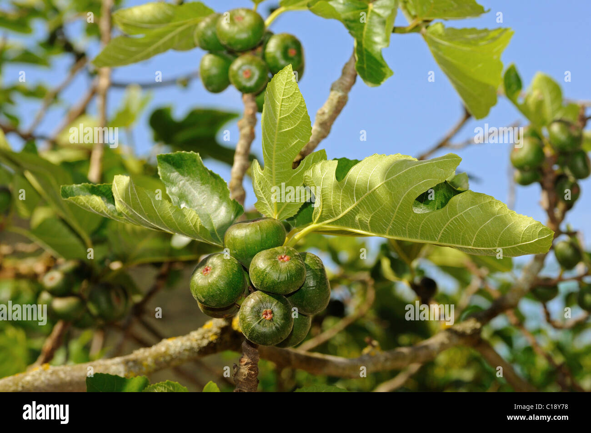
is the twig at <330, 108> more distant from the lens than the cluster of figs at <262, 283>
yes
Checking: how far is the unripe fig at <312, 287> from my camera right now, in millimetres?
The depth is 493 mm.
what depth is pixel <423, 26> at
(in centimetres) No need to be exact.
I'd say 65 cm.
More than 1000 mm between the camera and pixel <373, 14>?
no
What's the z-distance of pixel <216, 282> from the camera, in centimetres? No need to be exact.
Roughly 48 cm.
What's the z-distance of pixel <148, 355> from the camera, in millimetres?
I'd say 582 mm.
